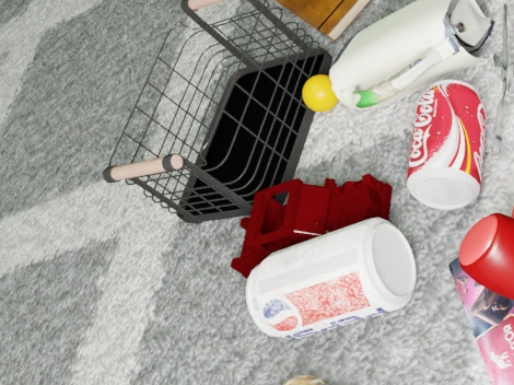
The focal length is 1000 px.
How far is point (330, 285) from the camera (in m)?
0.82
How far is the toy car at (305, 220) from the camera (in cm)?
94.5
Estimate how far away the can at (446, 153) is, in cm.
88.6
